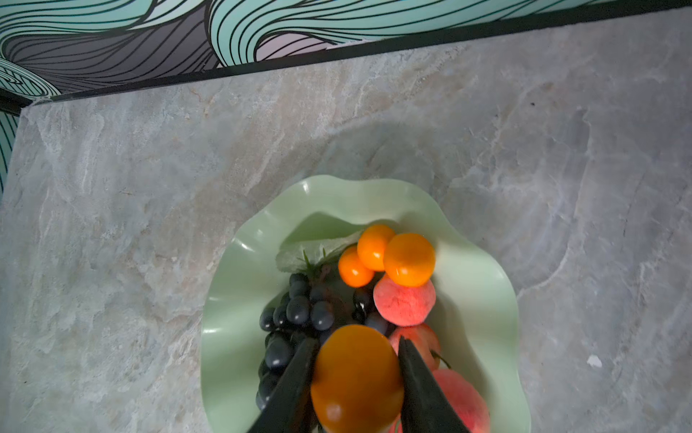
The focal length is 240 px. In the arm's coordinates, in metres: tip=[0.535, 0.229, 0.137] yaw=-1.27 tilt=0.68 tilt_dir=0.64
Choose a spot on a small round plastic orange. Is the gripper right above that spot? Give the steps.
Small round plastic orange: pixel (373, 241)
Where the gripper would land: (353, 352)
Offset right in the picture ~ -0.006 m (measured parallel to the ground, though from here the point appears right of the landing spot)
Offset up in the picture ~ 0.046 m
Picture right, in the arm's axes = (cos(yaw), sin(yaw)) = (cos(-1.27), sin(-1.27)) = (0.296, -0.955)
Picture up, in the arm's axes = (-sin(yaw), cos(yaw)) = (0.955, 0.296)
Move = offset right * picture right + offset up * picture up = -0.006 * (0.296, -0.955) + 0.046 * (0.955, 0.296) = (0.042, 0.019) m
Goal = tip + move = (0.535, 0.229) + (0.042, 0.019) = (0.577, 0.248) m
Distance to move = sqrt(0.042**2 + 0.019**2) = 0.046 m
Lined up (within 0.02 m)? 0.046 >= 0.02, so no
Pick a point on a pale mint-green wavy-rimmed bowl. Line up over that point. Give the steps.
Pale mint-green wavy-rimmed bowl: pixel (328, 206)
Where the gripper would land: (353, 352)
Offset right in the picture ~ -0.039 m
Offset up in the picture ~ 0.071 m
Picture right, in the arm's axes = (cos(yaw), sin(yaw)) = (cos(-1.27), sin(-1.27)) = (0.296, -0.955)
Picture up, in the arm's axes = (-sin(yaw), cos(yaw)) = (0.955, 0.296)
Move = offset right * picture right + offset up * picture up = -0.039 * (0.296, -0.955) + 0.071 * (0.955, 0.296) = (0.056, 0.058) m
Goal = tip + move = (0.535, 0.229) + (0.056, 0.058) = (0.591, 0.287) m
Distance to move = sqrt(0.056**2 + 0.058**2) = 0.081 m
Already lined up (within 0.02 m)? 0.081 >= 0.02, so no
